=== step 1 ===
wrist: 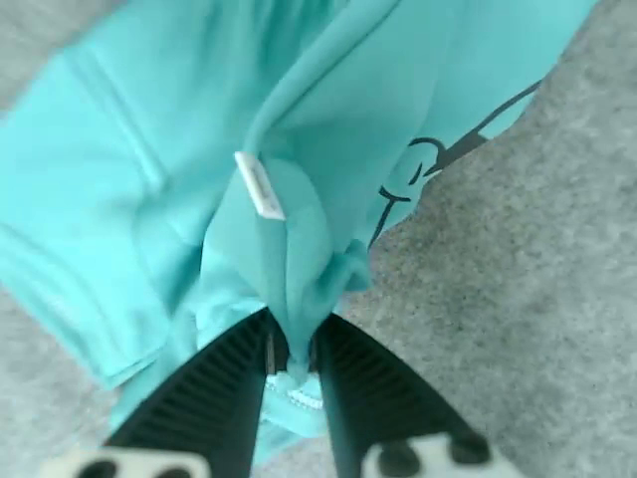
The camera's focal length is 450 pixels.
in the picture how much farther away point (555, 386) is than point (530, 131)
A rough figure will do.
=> 0.04m
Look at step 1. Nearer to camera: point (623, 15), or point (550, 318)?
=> Point (623, 15)
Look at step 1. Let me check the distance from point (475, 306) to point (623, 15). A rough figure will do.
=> 0.13m
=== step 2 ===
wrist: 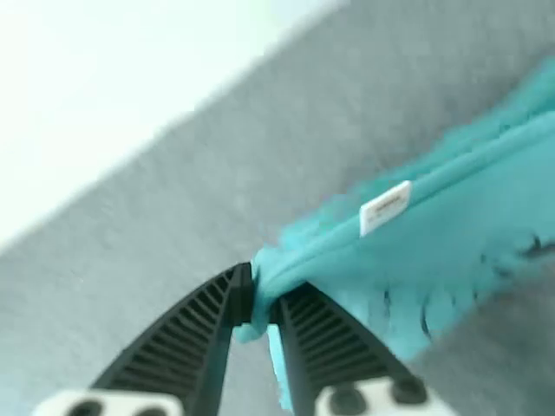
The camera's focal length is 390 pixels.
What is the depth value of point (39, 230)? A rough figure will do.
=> 0.53m
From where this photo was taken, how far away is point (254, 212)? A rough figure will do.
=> 0.40m
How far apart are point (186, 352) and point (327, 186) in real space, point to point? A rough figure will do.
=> 0.30m
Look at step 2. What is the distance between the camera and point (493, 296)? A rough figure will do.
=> 0.30m
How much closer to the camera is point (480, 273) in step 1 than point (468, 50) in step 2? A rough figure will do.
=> 0.16m
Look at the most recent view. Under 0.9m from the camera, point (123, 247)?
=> Yep
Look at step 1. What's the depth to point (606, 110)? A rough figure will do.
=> 0.18m
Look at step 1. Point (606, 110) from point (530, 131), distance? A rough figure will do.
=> 0.03m
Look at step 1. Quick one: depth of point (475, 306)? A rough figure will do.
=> 0.21m
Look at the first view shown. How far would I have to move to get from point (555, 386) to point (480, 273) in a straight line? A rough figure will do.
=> 0.08m
